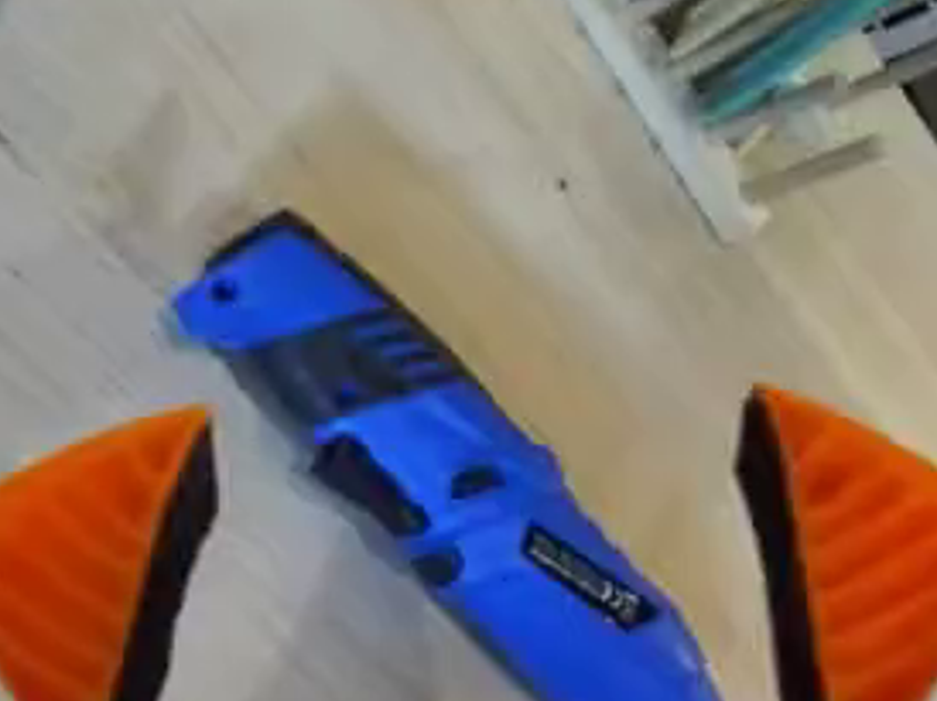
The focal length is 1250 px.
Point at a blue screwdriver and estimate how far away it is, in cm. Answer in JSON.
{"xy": [442, 500], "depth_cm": 32.5}
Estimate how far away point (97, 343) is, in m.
0.32
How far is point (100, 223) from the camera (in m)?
0.32
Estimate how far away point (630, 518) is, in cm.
40.9
